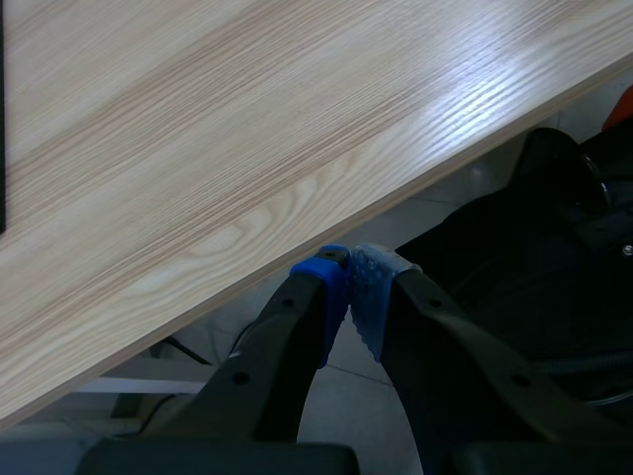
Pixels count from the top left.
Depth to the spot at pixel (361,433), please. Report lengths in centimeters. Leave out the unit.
85.0

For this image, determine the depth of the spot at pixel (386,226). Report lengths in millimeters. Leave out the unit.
960

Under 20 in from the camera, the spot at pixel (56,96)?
Yep

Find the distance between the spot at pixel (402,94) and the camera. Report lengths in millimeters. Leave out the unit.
227

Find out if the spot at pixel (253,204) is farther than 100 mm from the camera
Yep

